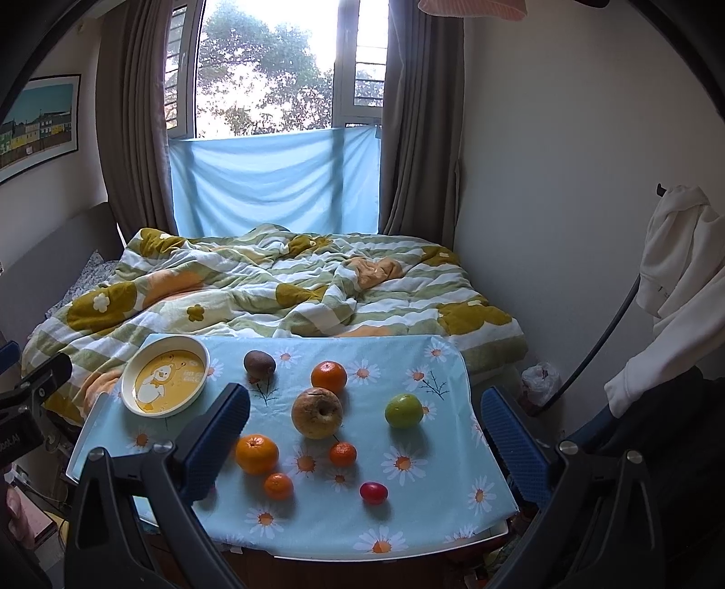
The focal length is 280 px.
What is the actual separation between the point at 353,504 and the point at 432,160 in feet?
5.092

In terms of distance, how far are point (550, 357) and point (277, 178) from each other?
1.622 meters

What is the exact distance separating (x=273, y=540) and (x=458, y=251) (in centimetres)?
152.2

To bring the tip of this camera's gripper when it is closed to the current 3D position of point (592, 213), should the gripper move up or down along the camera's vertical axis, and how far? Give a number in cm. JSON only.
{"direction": "up", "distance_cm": 31.5}

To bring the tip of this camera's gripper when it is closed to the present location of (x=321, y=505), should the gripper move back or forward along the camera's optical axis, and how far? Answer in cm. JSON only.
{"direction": "forward", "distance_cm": 15.6}

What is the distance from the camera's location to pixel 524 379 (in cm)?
80.9

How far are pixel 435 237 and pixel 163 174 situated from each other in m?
1.647

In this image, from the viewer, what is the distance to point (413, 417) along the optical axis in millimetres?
366

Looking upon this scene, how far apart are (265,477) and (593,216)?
0.973 meters

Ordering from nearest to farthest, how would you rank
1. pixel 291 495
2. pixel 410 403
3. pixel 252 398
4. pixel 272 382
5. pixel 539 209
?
1. pixel 291 495
2. pixel 410 403
3. pixel 252 398
4. pixel 272 382
5. pixel 539 209

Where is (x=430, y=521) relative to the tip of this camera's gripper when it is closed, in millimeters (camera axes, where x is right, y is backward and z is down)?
(83, -138, 229)

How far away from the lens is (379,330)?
2.583ft

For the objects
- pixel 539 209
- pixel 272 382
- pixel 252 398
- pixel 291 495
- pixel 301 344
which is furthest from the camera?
pixel 539 209

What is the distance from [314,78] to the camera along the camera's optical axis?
117.0 cm

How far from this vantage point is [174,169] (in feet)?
4.084

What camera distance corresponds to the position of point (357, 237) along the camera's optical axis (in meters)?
1.426

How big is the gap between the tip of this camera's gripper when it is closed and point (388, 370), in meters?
0.366

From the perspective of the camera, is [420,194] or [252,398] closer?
[252,398]

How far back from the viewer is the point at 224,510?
0.256 metres

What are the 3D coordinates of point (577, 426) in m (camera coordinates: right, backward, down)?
(0.685, -0.635, 0.376)

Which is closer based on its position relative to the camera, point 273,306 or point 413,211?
point 273,306

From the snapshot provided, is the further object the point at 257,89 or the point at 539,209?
the point at 257,89

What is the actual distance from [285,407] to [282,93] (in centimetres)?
163.5

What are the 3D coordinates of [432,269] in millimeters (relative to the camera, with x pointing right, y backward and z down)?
(292, -1154, -170)

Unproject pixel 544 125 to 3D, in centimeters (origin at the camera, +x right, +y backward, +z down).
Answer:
(63.6, -65.8, -64.4)

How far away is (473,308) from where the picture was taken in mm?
773

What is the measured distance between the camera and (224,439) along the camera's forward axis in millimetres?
84
